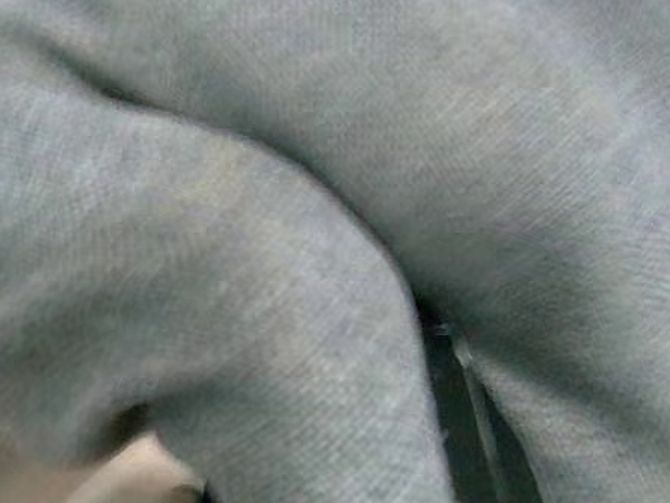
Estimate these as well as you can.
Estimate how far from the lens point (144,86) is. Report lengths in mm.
64

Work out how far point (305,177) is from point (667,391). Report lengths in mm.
47

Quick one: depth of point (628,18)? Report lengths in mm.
76

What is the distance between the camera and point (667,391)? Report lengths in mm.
70

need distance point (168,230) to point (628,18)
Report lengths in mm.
61

